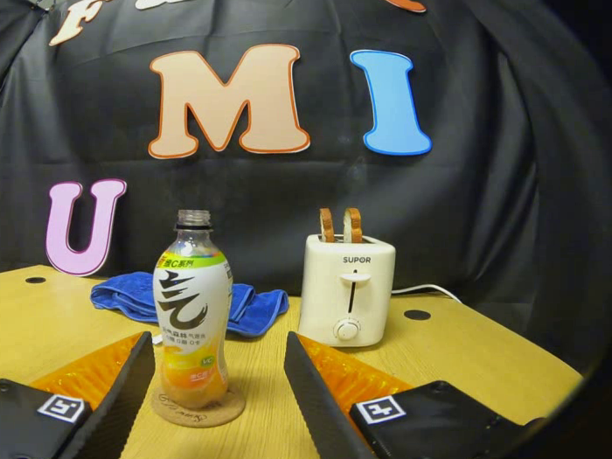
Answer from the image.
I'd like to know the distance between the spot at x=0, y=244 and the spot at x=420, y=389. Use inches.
approx. 42.0 in

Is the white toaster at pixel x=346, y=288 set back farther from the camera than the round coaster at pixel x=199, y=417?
yes

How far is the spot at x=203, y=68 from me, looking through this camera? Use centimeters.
approx. 53.1 cm

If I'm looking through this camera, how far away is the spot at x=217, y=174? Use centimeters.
approx. 59.8 cm

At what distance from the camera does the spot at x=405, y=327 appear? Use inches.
approx. 18.1 in

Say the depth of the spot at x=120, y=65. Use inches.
approx. 20.9 in

